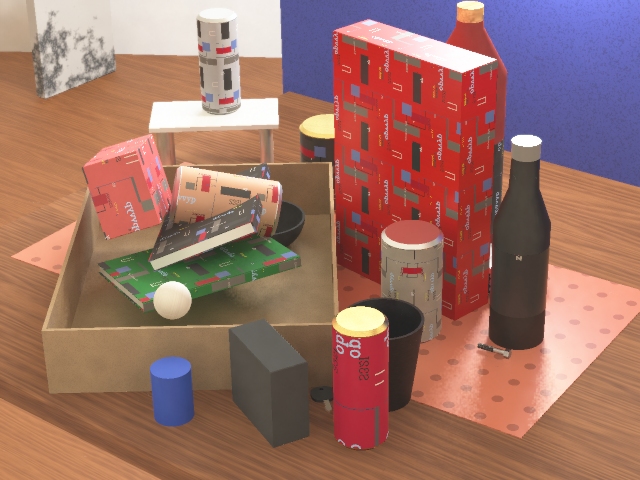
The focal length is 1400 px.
- point [230, 210] depth from viewpoint (feet): 5.2
- estimated depth of the box near [414, 152] (feet): 5.0
- point [343, 248] camera distance (feet): 5.4
- range offset point [599, 145] behind the can near [360, 377] (feet): 1.9
- the bottle near [520, 253] distance from lens (feet): 4.7
- camera range to the key near [323, 396] (feet): 4.7
